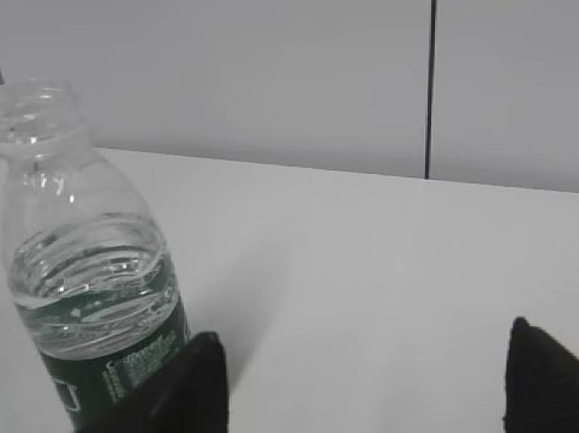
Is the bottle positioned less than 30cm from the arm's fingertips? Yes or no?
yes
